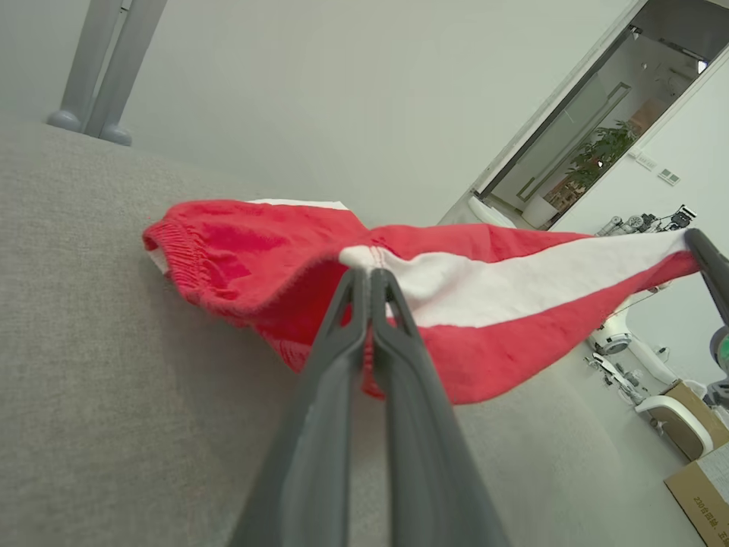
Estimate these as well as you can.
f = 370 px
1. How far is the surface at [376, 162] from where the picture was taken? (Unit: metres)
Close to 0.897 metres.
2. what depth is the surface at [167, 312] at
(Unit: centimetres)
I'd estimate 20.5 centimetres.
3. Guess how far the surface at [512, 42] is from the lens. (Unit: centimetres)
Roughly 82.8 centimetres from the viewpoint.
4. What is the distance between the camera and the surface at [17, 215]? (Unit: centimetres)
Roughly 19.1 centimetres.
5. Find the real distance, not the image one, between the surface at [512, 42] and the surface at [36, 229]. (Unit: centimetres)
96.4 centimetres or so.
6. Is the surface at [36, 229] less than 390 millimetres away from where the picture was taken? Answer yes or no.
Yes
